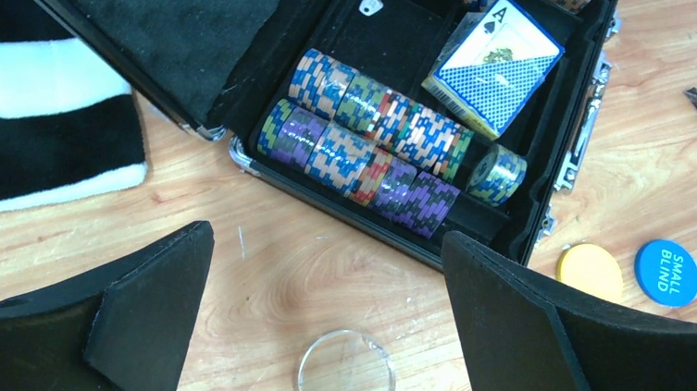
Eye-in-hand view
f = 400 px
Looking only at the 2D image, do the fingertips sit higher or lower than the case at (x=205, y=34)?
Lower.
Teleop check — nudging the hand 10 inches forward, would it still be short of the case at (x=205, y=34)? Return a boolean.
False
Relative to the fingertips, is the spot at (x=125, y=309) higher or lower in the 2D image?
Lower.
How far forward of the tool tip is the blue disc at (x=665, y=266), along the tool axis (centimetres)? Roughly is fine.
7 centimetres.
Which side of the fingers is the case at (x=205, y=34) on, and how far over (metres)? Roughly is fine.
Left by 0.08 metres.
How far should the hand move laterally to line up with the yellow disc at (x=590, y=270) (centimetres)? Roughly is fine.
Right by 20 centimetres.
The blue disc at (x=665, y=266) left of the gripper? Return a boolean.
False
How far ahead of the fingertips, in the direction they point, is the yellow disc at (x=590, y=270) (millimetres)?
65 millimetres.
